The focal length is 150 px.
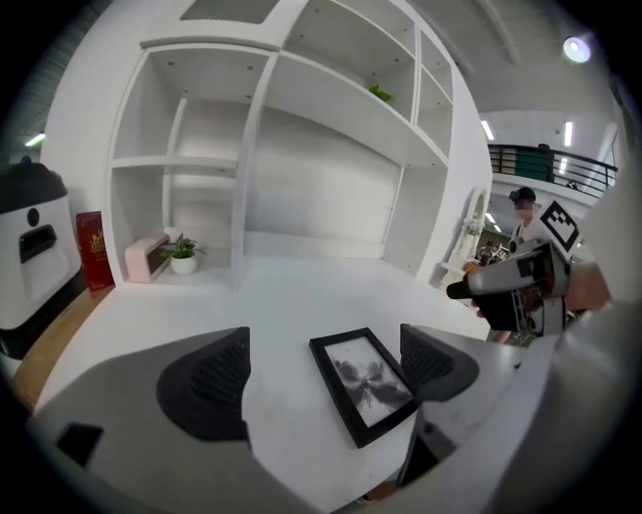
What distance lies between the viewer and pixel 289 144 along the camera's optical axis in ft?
1.515

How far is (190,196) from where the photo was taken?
391 mm

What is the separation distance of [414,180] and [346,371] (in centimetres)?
78.8

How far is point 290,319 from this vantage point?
0.252m

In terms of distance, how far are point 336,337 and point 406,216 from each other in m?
0.667

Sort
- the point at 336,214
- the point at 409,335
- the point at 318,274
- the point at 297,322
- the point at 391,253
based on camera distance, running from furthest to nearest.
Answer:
the point at 391,253 → the point at 336,214 → the point at 318,274 → the point at 297,322 → the point at 409,335

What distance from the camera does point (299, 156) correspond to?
492 mm

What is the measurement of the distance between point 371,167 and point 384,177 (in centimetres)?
9.2

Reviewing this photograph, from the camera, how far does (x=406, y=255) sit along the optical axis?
0.668 metres

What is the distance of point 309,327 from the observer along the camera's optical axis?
0.801 ft

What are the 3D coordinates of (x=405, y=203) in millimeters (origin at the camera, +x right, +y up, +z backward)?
(400, 258, -668)

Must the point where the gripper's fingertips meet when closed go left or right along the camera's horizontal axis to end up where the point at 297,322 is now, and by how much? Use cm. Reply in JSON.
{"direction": "left", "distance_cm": 5.4}

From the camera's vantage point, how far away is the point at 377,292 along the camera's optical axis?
418mm

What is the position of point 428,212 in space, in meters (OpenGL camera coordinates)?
(0.454, 0.189, -0.567)

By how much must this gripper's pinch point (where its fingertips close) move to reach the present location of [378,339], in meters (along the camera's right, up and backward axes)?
(0.085, -0.089, -0.120)

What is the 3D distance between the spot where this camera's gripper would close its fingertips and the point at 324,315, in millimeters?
184

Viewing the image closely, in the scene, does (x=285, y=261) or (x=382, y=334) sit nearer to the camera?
(x=382, y=334)

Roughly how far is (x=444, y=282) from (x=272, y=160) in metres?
1.496

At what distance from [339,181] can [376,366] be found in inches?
24.40

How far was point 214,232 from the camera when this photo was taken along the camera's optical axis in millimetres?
431

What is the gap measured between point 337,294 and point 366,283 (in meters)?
0.138

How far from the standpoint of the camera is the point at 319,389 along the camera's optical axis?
14.7 cm

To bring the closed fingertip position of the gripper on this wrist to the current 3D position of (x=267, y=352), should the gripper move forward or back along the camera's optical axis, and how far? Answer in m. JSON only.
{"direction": "forward", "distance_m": 0.070}

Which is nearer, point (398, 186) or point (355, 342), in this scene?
point (355, 342)

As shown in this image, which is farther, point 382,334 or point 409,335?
point 382,334

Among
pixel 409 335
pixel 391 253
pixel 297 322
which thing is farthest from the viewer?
pixel 391 253

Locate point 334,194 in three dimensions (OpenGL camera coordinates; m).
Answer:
(0.043, 0.256, -0.599)
